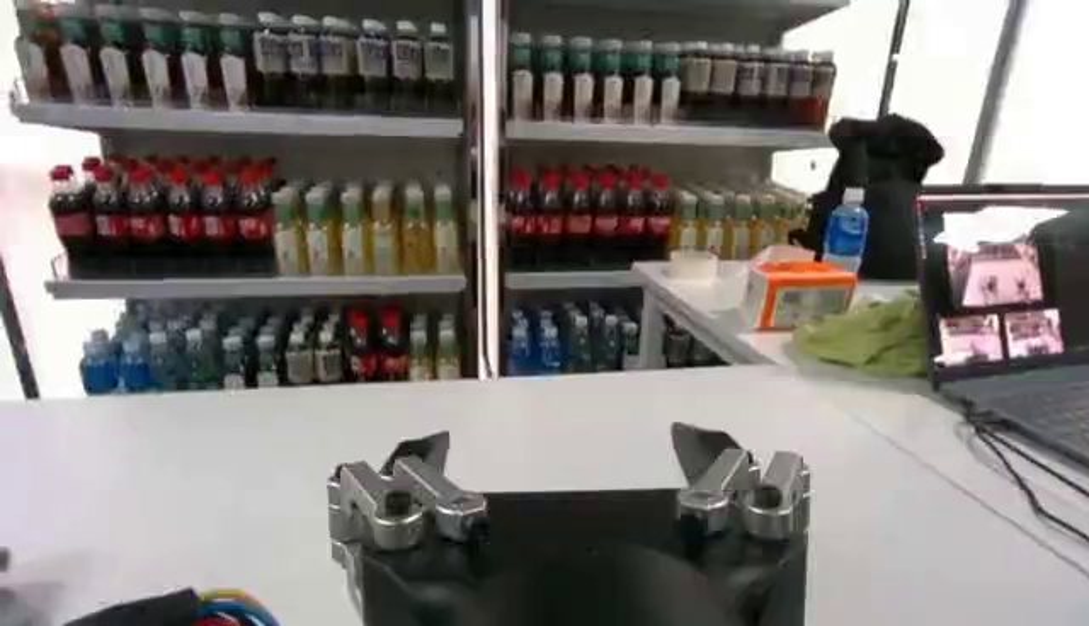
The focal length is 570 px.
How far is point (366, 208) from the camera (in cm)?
133.1
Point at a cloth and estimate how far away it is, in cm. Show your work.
Location: (872, 339)
Endpoints: (855, 309), (871, 373)
Span in pixels = √((871 − 855)² + (373 − 309)²) = 66 px
Actual span ≈ 8.9 cm
Distance from the camera = focal length × actual span ÷ span in pixels = 570 × 8.9 ÷ 66 = 76.9 cm
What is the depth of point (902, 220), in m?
1.187
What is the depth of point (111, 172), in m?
1.230
